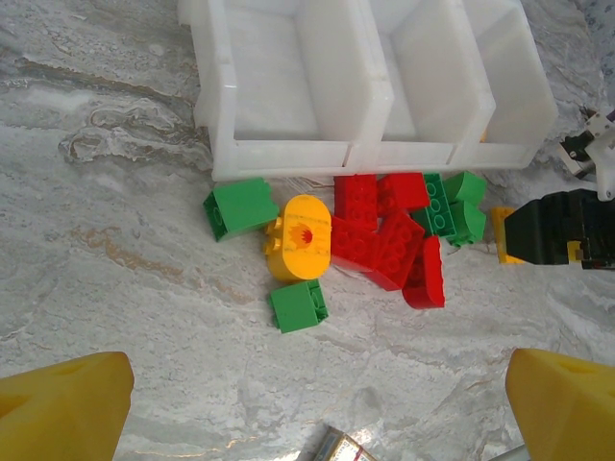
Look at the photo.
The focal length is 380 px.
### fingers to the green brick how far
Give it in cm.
17.7

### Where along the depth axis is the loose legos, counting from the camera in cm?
31.3

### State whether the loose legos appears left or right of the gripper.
right

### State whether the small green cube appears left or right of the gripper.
left

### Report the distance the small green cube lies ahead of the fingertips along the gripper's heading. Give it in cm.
14.8

